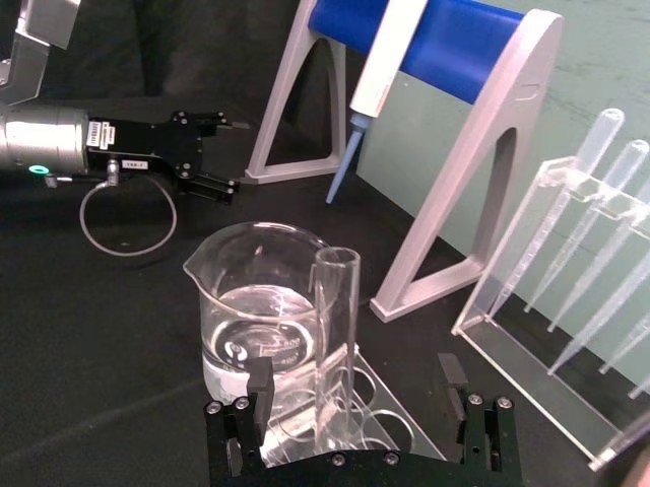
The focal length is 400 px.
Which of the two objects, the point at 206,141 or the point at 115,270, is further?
the point at 206,141

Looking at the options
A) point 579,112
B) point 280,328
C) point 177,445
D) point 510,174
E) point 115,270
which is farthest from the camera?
point 579,112

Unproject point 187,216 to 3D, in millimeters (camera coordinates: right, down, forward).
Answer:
(-163, -33, 475)

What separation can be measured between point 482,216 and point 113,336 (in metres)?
0.374

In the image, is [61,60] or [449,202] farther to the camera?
[61,60]

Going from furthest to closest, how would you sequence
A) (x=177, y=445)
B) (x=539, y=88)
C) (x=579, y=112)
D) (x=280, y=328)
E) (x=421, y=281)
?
1. (x=579, y=112)
2. (x=421, y=281)
3. (x=539, y=88)
4. (x=177, y=445)
5. (x=280, y=328)

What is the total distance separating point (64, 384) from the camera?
29.8 centimetres

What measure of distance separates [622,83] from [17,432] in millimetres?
793

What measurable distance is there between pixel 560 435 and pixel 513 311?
139 mm

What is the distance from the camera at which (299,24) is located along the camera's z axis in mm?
471

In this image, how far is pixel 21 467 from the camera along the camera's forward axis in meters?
0.253

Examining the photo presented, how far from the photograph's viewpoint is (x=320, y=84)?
90.3 cm

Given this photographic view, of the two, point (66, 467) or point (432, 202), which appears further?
point (432, 202)

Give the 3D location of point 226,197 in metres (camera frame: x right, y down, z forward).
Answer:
(-0.094, -0.045, 0.384)

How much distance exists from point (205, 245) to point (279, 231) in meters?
0.054

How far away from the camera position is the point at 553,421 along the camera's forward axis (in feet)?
1.093

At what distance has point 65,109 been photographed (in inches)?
13.12

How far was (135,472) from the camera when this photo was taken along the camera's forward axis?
261 mm

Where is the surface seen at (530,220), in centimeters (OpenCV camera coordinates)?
(16.5, -1.9, 31.9)

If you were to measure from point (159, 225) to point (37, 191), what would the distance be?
0.154m

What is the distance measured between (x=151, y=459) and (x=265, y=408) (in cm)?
17.1

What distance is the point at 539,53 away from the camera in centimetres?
28.3

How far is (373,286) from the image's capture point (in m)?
0.453
